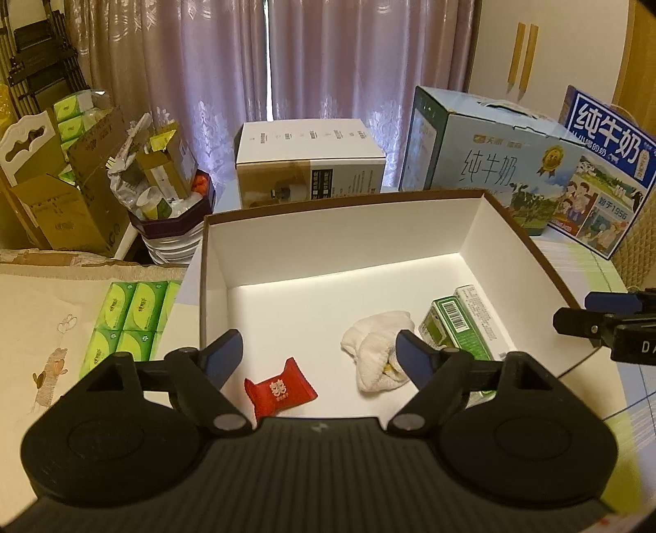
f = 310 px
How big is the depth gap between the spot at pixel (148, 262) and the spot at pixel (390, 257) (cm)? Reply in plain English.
Roughly 56.6 centimeters.
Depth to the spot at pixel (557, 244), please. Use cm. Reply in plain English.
Looks like 45.6 centimeters.
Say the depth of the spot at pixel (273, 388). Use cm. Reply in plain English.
The spot at pixel (273, 388) sits about 26.1 centimeters away.
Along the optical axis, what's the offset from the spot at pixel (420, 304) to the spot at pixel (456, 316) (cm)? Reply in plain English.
-7.8 centimeters.
